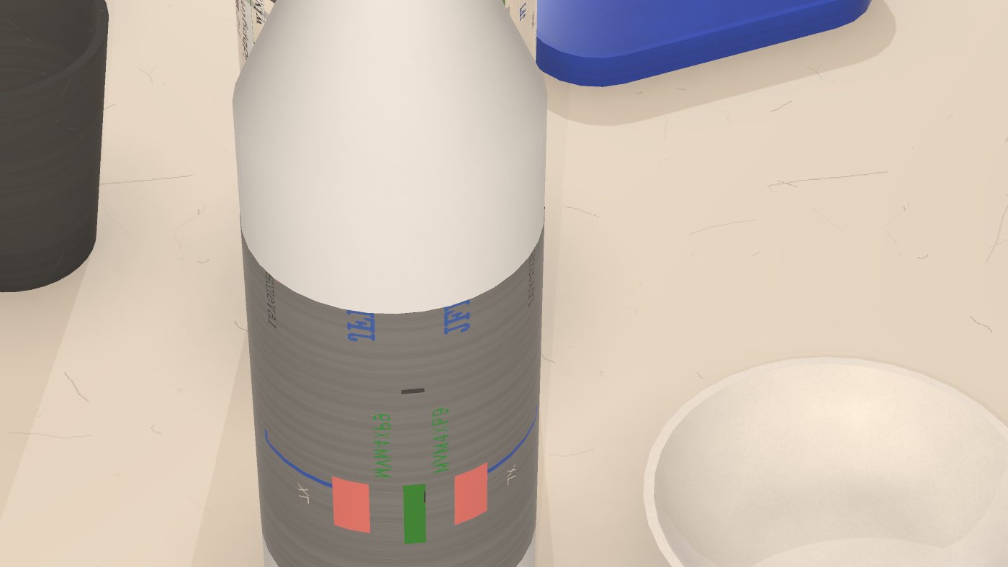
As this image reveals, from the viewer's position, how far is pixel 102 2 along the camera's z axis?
0.870m

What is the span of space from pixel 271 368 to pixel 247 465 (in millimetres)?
142

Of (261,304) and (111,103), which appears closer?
(261,304)

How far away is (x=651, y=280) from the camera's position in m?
0.908

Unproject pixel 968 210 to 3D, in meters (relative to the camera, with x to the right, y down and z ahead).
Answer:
(0.154, -0.024, 0.935)

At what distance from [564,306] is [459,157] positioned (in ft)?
0.824

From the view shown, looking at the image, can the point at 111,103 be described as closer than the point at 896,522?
No

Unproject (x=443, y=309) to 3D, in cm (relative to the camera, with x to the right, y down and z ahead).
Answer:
(-1.5, 0.6, 67.7)

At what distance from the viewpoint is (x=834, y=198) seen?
939 mm

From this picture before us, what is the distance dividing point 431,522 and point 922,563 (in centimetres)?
16.6

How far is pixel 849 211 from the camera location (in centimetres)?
93.4

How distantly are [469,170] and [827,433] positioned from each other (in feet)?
0.751

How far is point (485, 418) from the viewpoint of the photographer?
2.330 ft

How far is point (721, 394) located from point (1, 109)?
0.231 metres

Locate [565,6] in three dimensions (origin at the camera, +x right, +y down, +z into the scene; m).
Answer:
(0.022, -0.099, 1.011)

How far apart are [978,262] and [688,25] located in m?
0.151

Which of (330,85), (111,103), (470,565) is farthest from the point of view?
(111,103)

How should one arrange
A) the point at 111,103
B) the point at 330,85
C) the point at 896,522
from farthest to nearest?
the point at 111,103 → the point at 896,522 → the point at 330,85

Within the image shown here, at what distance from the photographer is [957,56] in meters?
0.997

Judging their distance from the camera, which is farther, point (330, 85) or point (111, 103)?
point (111, 103)

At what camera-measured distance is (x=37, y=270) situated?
0.896 meters

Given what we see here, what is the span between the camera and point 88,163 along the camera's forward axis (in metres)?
0.882

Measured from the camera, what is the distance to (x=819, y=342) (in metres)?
0.887
